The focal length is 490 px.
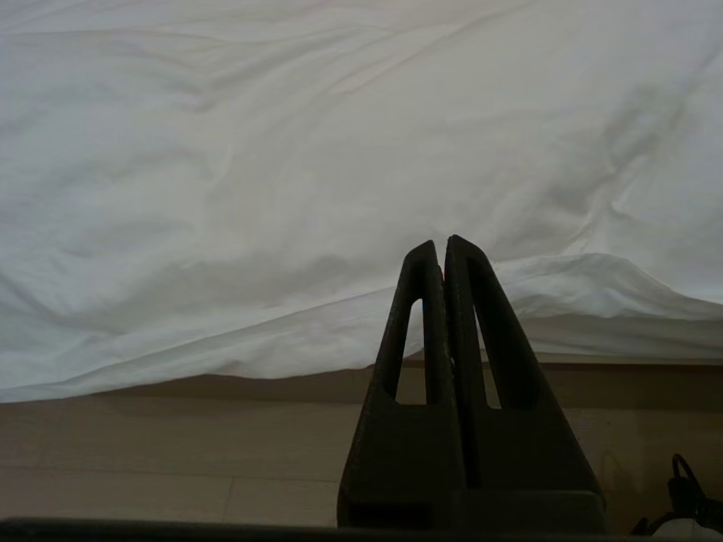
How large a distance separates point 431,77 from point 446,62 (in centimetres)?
1.8

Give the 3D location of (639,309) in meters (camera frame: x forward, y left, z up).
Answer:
(0.335, -0.199, -0.027)

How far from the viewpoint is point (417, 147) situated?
316 mm

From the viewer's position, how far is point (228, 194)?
1.122 feet

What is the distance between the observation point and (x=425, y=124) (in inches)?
12.50

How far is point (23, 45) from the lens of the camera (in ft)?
1.32

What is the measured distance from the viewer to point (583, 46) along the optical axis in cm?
31.3

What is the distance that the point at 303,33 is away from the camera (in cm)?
40.1

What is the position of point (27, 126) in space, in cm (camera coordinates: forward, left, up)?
(37.2, 23.9, 10.4)

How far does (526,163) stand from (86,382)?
1.353 ft

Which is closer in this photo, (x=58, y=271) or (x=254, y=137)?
(x=254, y=137)

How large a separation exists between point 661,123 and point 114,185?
0.37 m

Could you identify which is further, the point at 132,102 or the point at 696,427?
the point at 696,427

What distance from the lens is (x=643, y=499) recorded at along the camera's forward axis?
2.242 ft

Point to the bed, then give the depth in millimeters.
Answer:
[668,342], 352 millimeters

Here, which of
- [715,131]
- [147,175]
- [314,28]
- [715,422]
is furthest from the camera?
[715,422]

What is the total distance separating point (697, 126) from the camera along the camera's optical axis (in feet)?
0.98

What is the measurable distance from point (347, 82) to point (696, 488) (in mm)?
750
